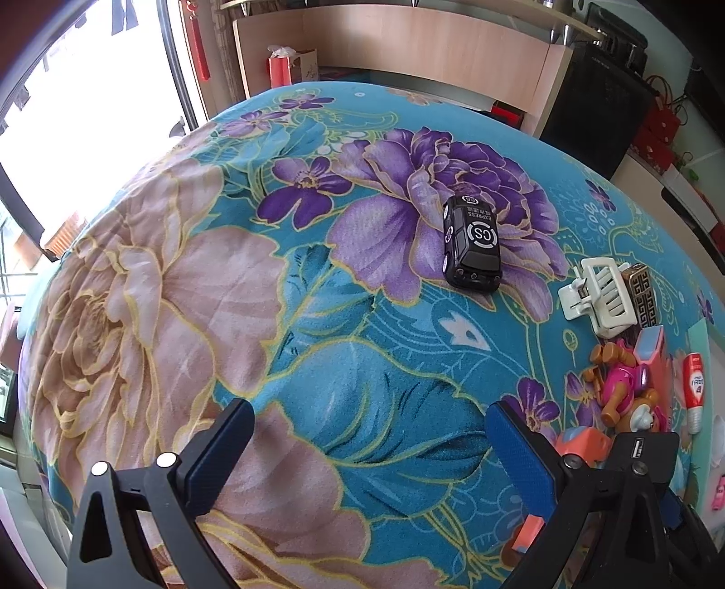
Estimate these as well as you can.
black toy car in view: yes
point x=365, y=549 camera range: 0.09 metres
